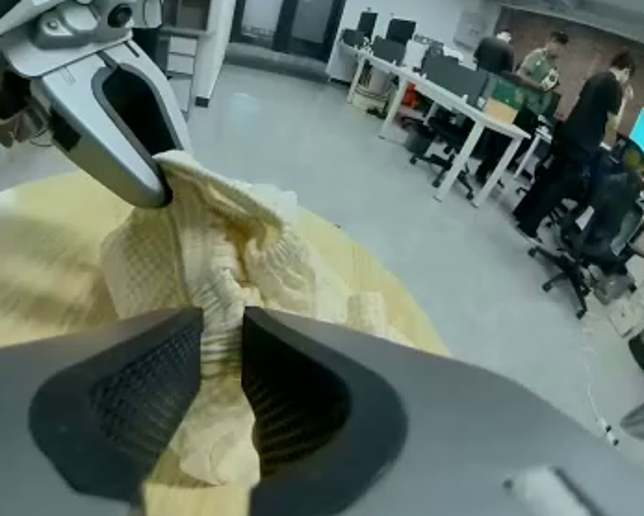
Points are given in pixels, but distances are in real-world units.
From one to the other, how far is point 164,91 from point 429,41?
11.920 feet

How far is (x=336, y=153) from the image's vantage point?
99.50 inches

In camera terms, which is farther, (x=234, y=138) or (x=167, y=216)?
(x=234, y=138)

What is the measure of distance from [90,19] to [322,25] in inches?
227.88

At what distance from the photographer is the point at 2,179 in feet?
2.648

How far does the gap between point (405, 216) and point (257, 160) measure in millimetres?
1182

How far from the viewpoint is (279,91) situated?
11.113 ft

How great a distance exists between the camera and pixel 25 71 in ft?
0.188

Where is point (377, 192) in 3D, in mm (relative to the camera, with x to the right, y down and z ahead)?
(454, -503, 2260)

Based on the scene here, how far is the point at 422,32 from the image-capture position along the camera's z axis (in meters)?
4.510

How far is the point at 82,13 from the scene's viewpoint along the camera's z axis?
72 mm

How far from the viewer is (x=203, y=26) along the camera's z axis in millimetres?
1590

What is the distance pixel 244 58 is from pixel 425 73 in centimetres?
320.4

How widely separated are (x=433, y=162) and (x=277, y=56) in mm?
3582

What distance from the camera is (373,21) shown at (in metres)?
3.517

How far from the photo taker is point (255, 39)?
13.195 ft

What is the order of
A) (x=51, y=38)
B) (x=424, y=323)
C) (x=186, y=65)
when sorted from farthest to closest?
(x=186, y=65), (x=424, y=323), (x=51, y=38)

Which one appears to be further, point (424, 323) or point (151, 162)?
point (424, 323)

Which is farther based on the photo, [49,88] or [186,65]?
[186,65]

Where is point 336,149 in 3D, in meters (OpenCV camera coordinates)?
(0.177, -1.008, 2.582)

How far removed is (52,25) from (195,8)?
95.92 inches

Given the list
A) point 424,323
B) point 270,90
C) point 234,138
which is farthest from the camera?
point 270,90

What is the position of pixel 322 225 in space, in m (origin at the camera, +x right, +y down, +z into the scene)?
(0.001, -0.043, 0.389)
